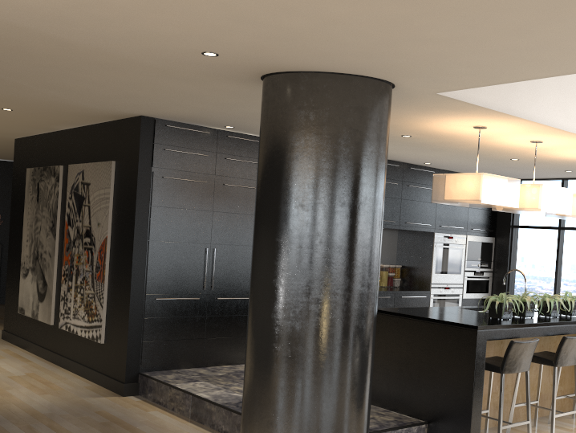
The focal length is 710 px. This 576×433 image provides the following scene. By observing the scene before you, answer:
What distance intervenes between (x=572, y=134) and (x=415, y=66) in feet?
8.63

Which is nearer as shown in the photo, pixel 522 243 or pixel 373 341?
pixel 373 341

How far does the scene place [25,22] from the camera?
159 inches

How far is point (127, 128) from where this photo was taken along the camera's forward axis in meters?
7.23

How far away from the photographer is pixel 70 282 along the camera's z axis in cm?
805

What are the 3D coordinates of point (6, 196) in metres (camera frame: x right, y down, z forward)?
(-5.35, -0.37, 13.93)

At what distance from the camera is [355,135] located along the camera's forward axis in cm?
463

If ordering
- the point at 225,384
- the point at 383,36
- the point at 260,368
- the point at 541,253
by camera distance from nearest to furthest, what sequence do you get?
the point at 383,36, the point at 260,368, the point at 225,384, the point at 541,253

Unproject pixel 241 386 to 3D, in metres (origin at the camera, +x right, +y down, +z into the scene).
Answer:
(-0.44, 1.60, 6.66)

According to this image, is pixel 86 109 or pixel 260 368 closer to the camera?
pixel 260 368

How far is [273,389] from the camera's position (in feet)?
15.2

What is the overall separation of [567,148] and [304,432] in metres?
4.23

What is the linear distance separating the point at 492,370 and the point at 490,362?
0.10 m

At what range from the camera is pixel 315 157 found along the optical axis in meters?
4.61

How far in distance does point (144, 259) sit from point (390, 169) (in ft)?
11.8

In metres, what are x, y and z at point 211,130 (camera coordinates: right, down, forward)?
(-0.79, -0.89, 7.48)

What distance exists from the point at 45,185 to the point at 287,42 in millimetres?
5715

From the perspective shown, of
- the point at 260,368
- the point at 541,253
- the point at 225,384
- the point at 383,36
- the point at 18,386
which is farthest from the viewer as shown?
the point at 541,253

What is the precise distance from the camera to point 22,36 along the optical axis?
4365mm

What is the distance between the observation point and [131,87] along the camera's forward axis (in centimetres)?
565

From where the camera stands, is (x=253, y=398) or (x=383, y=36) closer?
(x=383, y=36)

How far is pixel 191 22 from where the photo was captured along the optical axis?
378 centimetres

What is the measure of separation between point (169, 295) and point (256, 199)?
269 centimetres
